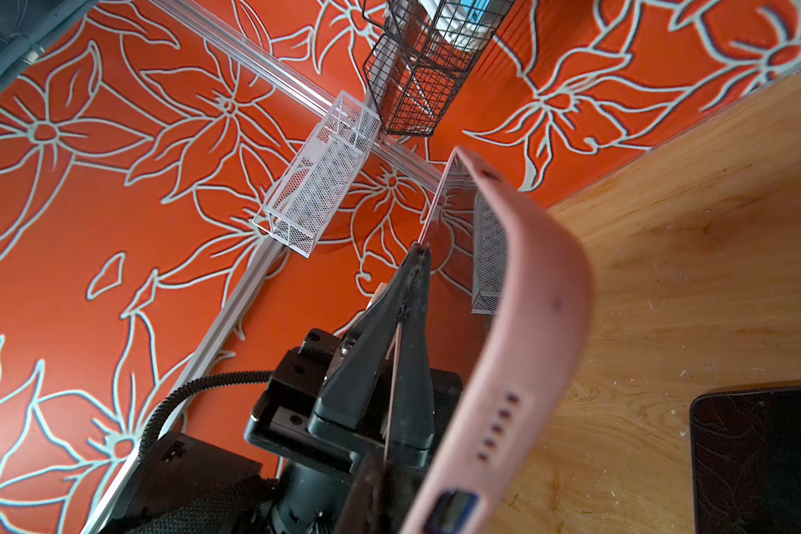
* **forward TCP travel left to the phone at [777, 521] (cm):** 5.8
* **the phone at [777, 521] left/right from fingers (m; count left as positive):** -0.211
